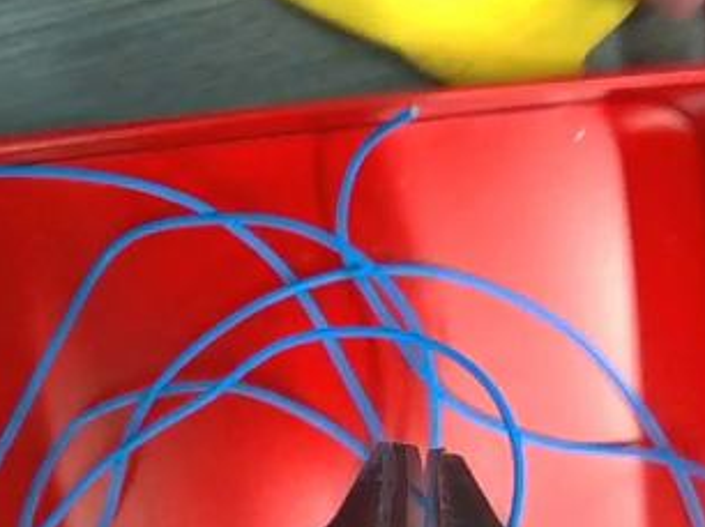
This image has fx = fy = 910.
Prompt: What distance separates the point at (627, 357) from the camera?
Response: About 8.3 in.

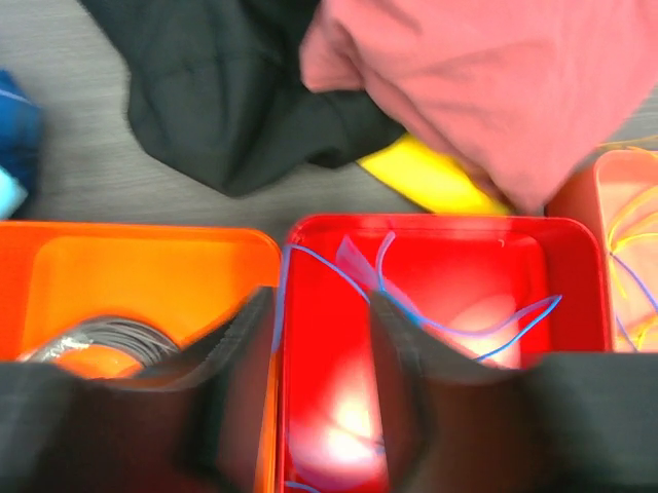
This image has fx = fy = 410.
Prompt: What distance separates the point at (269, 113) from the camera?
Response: About 9.6 in.

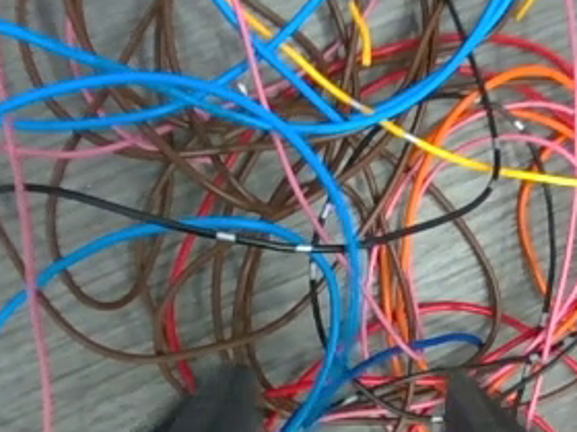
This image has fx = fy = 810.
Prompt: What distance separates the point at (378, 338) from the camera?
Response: About 7.5 in.

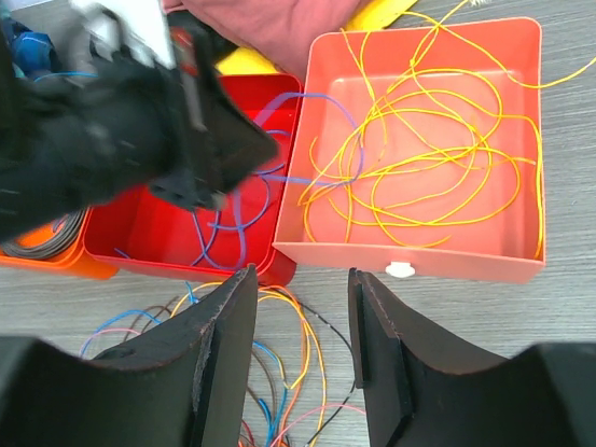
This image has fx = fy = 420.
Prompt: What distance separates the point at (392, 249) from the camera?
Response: About 11.1 in.

